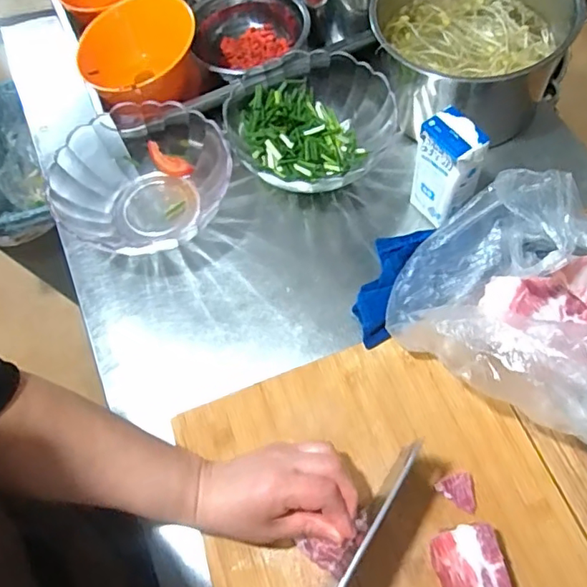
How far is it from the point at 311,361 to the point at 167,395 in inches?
5.64

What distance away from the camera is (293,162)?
64.6 cm

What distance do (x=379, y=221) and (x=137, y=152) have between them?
34.1 cm

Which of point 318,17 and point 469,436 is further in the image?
point 318,17

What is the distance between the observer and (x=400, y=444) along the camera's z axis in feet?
1.609

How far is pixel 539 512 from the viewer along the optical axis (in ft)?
1.507

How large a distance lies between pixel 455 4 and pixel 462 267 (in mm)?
371

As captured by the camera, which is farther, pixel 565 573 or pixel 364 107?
pixel 364 107

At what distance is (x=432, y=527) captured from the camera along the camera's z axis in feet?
1.514

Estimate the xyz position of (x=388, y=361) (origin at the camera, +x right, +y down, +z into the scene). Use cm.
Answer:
(9.2, 6.6, 52.8)

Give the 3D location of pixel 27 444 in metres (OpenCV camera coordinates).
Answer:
(-0.178, 0.101, 0.373)

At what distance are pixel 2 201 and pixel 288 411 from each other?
1.057 meters

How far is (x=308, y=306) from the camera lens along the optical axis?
22.82 inches

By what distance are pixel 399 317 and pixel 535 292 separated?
0.127 meters

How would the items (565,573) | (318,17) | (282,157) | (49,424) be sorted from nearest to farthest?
(49,424)
(565,573)
(282,157)
(318,17)

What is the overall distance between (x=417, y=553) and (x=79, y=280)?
0.443 m

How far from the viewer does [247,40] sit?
75.5cm

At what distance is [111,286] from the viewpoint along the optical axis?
61.1 cm

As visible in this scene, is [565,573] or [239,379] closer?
[565,573]

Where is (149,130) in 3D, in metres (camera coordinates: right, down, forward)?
(-0.184, -0.209, 0.694)

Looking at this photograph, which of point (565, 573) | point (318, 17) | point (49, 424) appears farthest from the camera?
point (318, 17)

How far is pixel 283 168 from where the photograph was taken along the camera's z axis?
0.647m

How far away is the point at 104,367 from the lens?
1.858 ft
